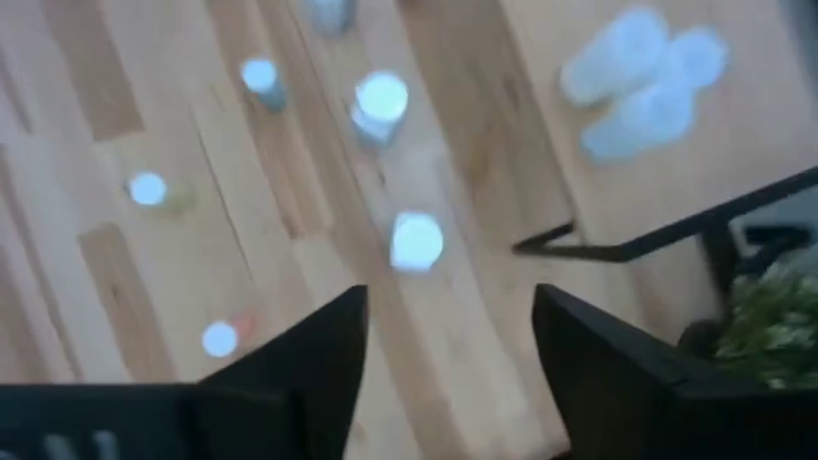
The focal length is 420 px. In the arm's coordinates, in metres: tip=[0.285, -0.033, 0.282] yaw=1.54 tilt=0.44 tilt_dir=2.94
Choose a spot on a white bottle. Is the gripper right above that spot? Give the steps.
White bottle: pixel (615, 63)
Where the gripper would land: (402, 275)
Gap right in the image ≈ 0.111 m
Gap up in the image ≈ 0.125 m
Image right, in the arm's axes = (cos(yaw), sin(yaw)) = (cos(1.54), sin(1.54)) = (0.031, 1.000)
Image up, in the arm's axes = (-sin(yaw), cos(yaw)) = (-1.000, 0.031)
Move = gap right × image right + gap up × image up = 0.111 × (0.031, 1.000) + 0.125 × (-1.000, 0.031) = (-0.122, 0.115) m
New position = tip + move = (0.285, -0.033) + (-0.122, 0.115) = (0.163, 0.082) m
Length of the move = √((-0.122)² + 0.115²) = 0.168 m
Lined up (within 0.02 m)? 0.168 ≥ 0.02, so no
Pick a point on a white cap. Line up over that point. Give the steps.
White cap: pixel (220, 337)
Where the gripper would land: (402, 275)
Gap right in the image ≈ -0.148 m
Gap up in the image ≈ -0.048 m
Image right, in the arm's axes = (cos(yaw), sin(yaw)) = (cos(1.54), sin(1.54)) = (0.031, 1.000)
Image up, in the arm's axes = (-sin(yaw), cos(yaw)) = (-1.000, 0.031)
Move = gap right × image right + gap up × image up = -0.148 × (0.031, 1.000) + (-0.048) × (-1.000, 0.031) = (0.043, -0.149) m
New position = tip + move = (0.285, -0.033) + (0.043, -0.149) = (0.328, -0.182) m
Length of the move = √(0.043² + (-0.149)²) = 0.155 m
Lined up before the move (within 0.02 m)? 0.155 ≥ 0.02, so no
